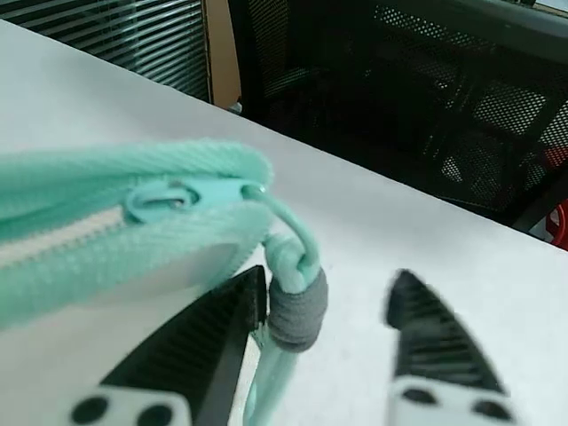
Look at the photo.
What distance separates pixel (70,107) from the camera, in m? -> Approximately 0.388 metres
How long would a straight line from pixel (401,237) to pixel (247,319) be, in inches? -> Approximately 10.2 inches
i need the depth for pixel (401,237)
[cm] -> Approximately 35.4 centimetres
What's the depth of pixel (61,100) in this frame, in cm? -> Approximately 39.3 centimetres
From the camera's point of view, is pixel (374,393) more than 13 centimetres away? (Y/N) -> Y
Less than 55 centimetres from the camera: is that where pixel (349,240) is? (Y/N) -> Y
